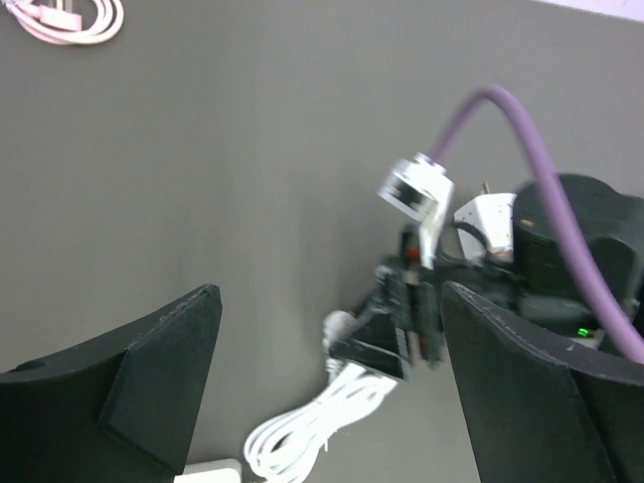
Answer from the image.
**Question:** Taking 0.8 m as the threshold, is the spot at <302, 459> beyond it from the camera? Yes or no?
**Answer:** No.

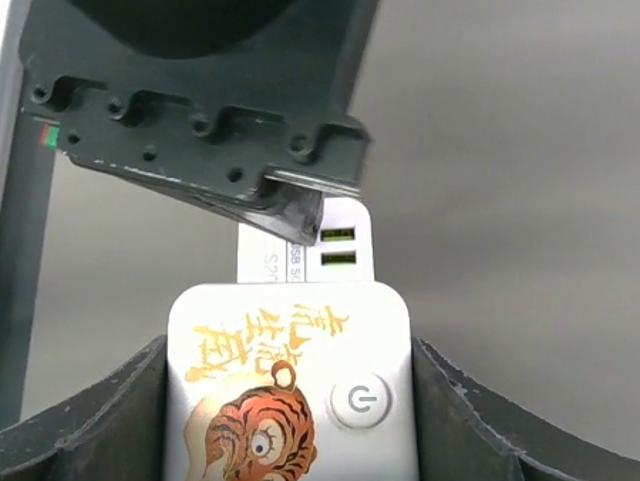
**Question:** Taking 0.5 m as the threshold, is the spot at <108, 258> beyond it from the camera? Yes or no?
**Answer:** No.

